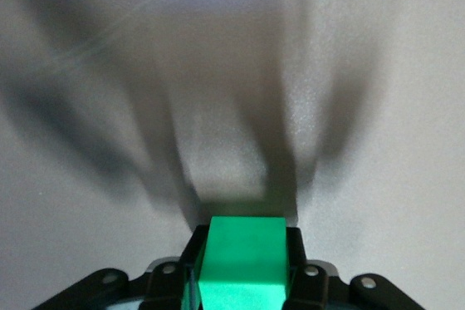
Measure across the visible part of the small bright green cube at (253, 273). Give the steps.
Real size ≈ 3.4 cm
Edge pixels: (201, 273), (287, 273)
Apparent size = 287 - 201 = 86 px
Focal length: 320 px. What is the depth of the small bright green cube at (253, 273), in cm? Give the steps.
Distance from the camera = focal length * real size / apparent size = 320 * 3.4 / 86 = 12.7 cm
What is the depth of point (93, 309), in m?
0.10
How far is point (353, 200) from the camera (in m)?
0.15
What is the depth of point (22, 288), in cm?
18.4
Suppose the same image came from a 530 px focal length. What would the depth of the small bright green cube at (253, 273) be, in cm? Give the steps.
Distance from the camera = focal length * real size / apparent size = 530 * 3.4 / 86 = 21.0 cm
